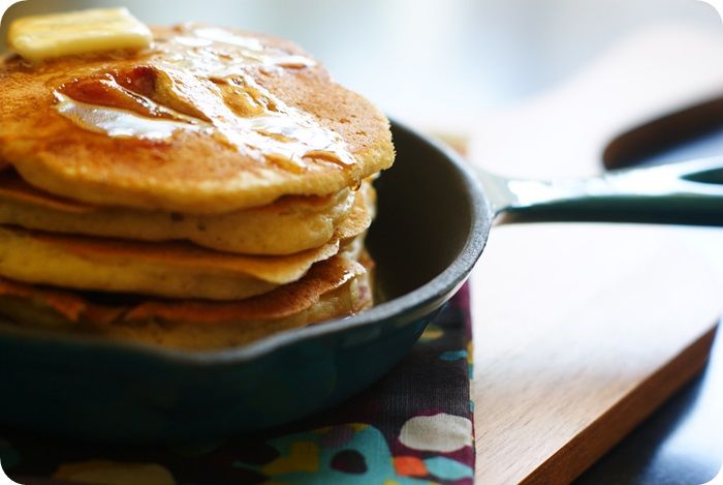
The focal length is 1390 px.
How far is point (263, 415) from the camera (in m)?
0.321
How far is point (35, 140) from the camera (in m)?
0.314
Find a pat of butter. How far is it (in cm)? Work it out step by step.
Location: (76, 33)
Edge pixels: (7, 38), (149, 29)
Apparent size = √((149 − 7)² + (38 − 29)²) = 142 px
Physical size ≈ 3.8 cm
Depth = focal length × physical size ÷ apparent size = 1390 × 3.8 ÷ 142 = 37.2 cm
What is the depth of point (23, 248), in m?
0.317
